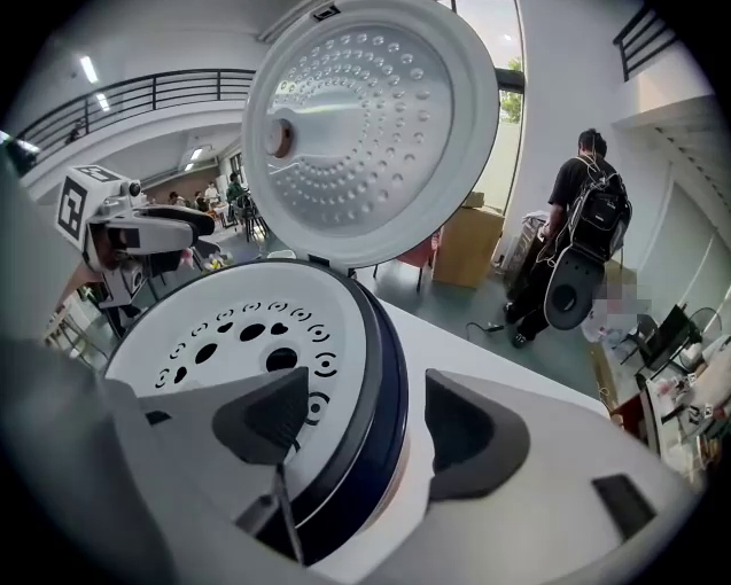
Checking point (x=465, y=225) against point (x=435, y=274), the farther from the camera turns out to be point (x=435, y=274).
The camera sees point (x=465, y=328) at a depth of 1.31 metres.
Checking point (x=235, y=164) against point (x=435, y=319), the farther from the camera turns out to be point (x=235, y=164).
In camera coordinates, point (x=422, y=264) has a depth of 1.57 metres.
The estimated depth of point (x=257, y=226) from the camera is 3.31 metres.
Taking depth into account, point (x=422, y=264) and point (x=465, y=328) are 0.68 metres apart.
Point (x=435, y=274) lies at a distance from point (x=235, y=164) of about 7.26 metres.
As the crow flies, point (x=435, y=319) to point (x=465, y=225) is 0.87 metres.
